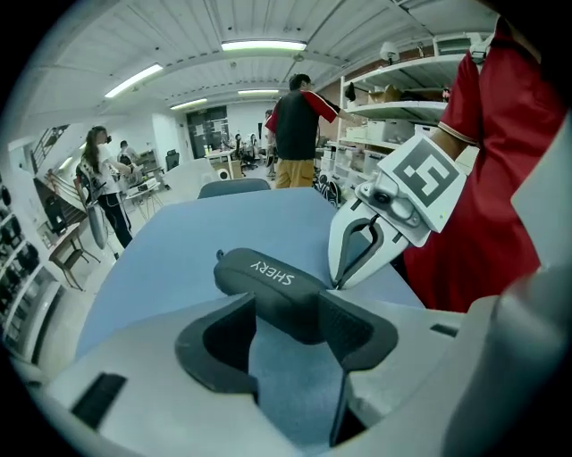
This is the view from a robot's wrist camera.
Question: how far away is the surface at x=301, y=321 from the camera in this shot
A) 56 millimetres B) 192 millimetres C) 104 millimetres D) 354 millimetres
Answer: C)

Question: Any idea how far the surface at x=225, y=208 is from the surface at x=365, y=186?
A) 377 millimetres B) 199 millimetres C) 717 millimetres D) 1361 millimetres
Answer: A)

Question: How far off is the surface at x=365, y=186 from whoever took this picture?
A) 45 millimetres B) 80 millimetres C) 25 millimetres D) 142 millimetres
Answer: D)

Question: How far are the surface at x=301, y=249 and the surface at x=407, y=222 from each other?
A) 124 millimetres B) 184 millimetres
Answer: B)

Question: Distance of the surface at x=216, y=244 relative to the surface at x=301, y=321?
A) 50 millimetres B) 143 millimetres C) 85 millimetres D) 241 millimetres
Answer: D)

